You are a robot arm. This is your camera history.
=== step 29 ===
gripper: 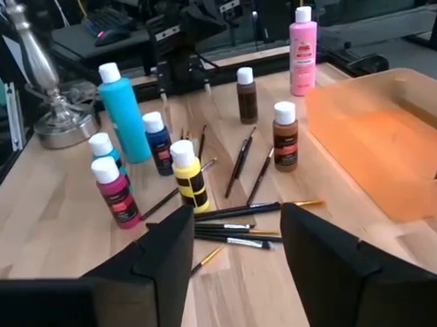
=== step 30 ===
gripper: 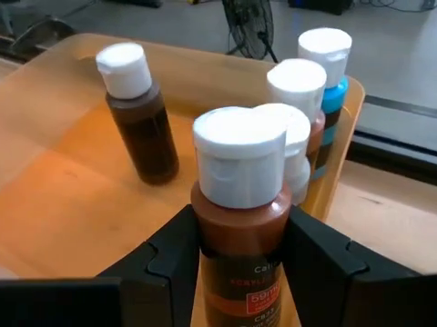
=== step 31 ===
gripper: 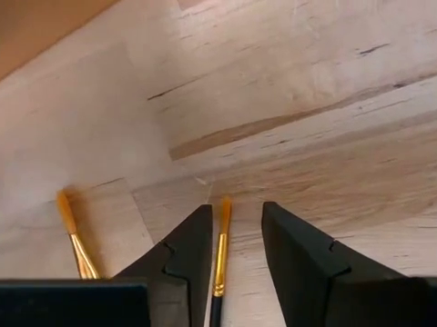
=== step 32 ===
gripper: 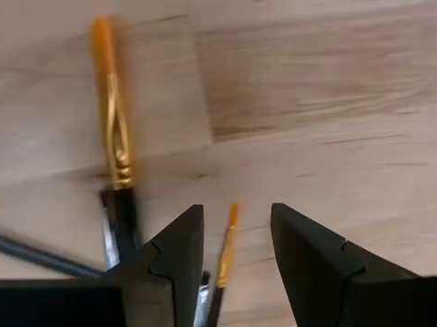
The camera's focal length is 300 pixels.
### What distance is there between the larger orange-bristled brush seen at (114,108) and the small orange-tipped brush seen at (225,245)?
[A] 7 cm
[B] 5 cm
A

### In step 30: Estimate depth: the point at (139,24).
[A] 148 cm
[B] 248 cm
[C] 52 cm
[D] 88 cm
B

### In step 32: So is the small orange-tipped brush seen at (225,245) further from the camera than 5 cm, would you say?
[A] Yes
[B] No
A

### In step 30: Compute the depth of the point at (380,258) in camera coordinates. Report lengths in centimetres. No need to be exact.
6 cm.

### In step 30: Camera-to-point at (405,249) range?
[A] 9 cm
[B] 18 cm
B

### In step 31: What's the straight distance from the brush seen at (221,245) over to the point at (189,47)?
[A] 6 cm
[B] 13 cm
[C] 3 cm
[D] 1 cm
A

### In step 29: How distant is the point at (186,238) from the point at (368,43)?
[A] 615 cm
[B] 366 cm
B

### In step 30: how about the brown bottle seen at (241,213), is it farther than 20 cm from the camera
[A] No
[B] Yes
A

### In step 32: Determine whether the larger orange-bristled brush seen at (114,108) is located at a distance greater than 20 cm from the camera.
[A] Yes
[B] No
B

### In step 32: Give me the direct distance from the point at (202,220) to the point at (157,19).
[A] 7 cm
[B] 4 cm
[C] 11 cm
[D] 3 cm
A

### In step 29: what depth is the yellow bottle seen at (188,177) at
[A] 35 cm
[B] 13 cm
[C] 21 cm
A

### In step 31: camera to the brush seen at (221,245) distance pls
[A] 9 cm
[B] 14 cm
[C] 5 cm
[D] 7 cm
A

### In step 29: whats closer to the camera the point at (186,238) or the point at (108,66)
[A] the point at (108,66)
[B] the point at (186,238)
B

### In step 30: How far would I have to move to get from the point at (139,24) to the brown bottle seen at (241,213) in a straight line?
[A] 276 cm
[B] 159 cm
A

